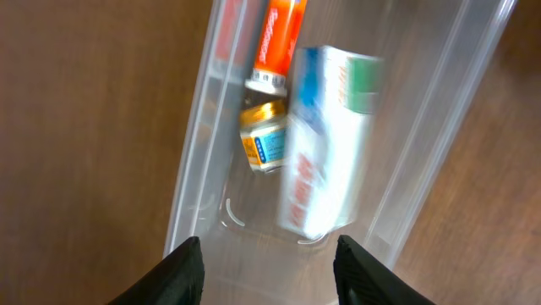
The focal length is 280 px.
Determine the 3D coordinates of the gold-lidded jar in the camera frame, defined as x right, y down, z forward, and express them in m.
(-0.006, -0.025, 0.204)

